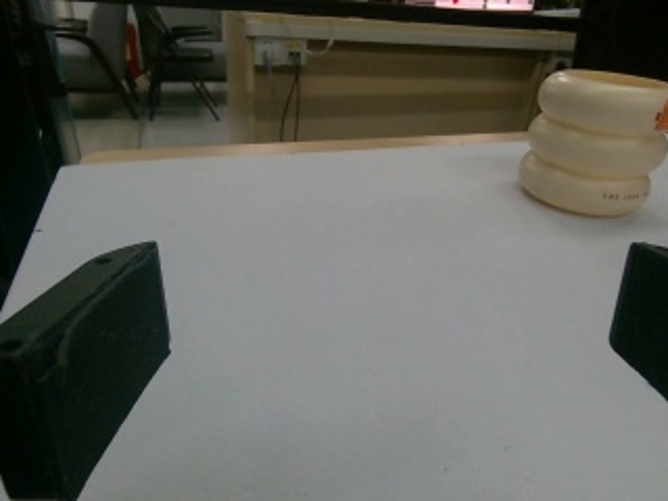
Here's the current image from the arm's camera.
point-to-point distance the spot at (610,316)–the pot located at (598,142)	14.9 cm
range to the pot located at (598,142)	33.1 cm
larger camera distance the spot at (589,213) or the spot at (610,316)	the spot at (589,213)
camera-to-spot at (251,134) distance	162.8 cm
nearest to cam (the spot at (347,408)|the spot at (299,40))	the spot at (347,408)
